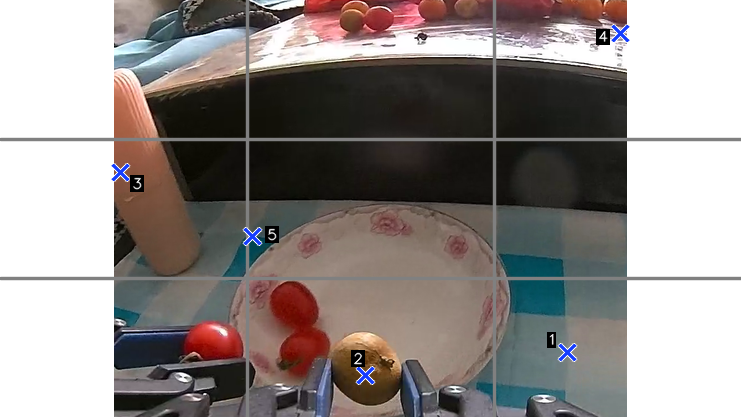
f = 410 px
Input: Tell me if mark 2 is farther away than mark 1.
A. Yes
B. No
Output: B.
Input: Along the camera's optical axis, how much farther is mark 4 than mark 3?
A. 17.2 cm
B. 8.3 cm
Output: B.
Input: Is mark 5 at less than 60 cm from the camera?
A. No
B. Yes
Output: B.
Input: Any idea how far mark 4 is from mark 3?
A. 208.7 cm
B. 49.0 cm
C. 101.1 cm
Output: B.
